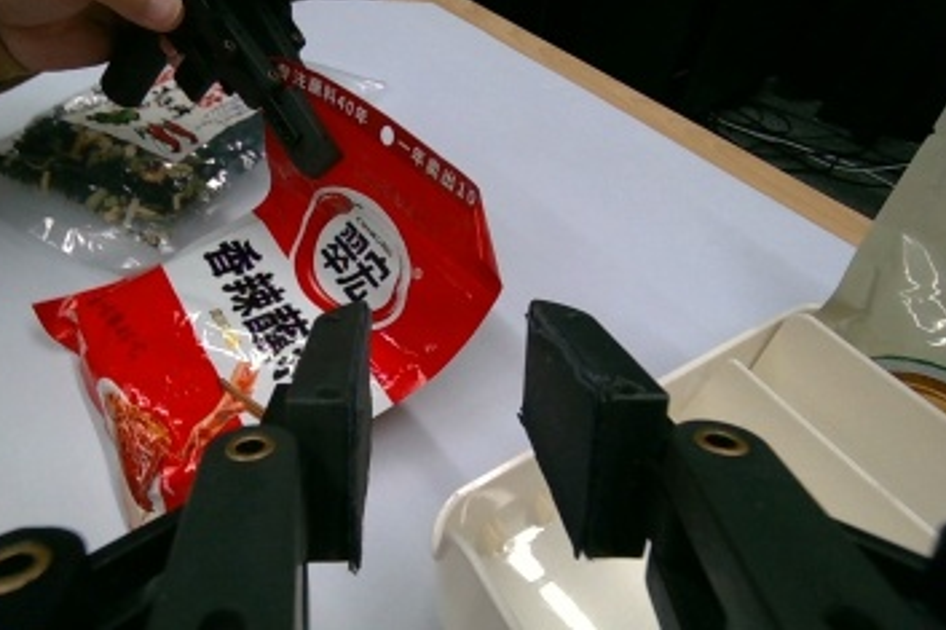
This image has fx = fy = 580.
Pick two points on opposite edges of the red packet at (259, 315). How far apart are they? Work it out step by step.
Real size ≈ 18.2 cm
Edges: (115, 456), (431, 150)
Size in pixels = sqrt((431 - 115)^2 + (456 - 150)^2) = 440 px
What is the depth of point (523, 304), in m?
0.326
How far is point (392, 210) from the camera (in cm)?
26.2
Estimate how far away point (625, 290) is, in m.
0.337
